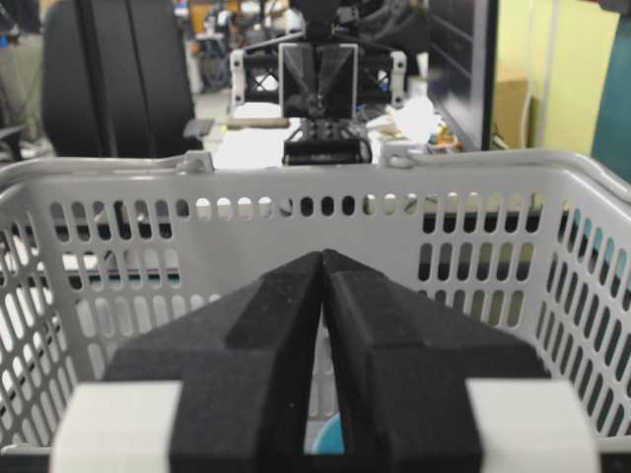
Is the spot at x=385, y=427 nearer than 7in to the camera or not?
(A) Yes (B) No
(A)
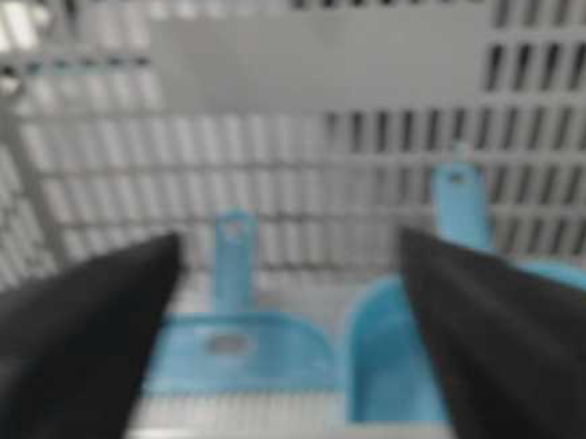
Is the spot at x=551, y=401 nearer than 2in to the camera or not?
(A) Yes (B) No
(B)
